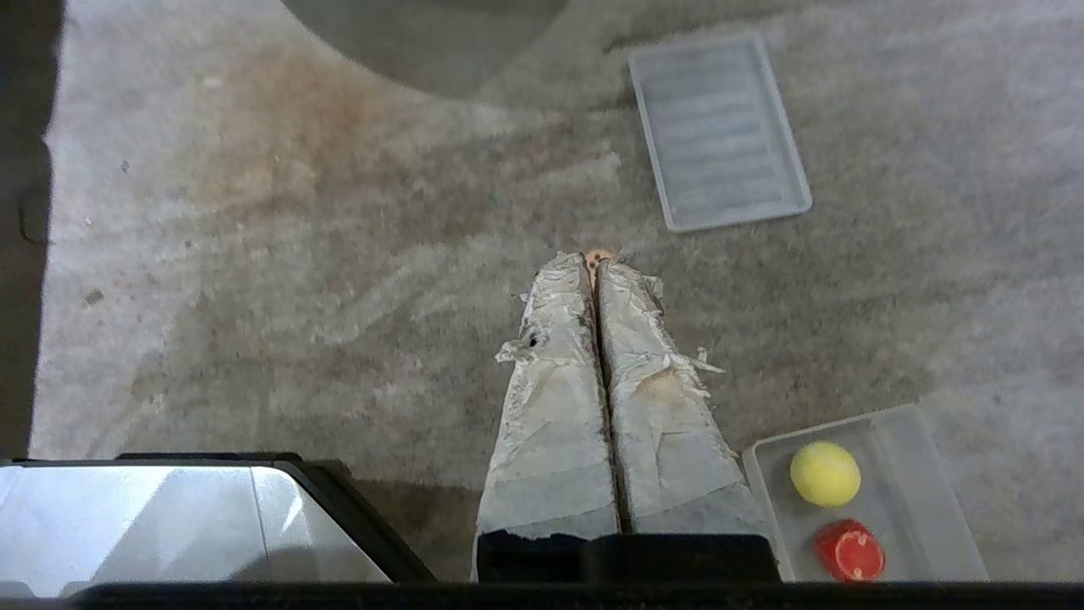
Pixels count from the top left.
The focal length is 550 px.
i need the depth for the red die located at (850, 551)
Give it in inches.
20.9 inches.

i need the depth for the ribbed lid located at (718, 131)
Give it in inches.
27.9 inches.

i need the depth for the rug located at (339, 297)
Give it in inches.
27.1 inches.

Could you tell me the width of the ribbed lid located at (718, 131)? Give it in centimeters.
18.4 centimeters.

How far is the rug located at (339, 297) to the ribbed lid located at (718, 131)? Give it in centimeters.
53.5 centimeters.

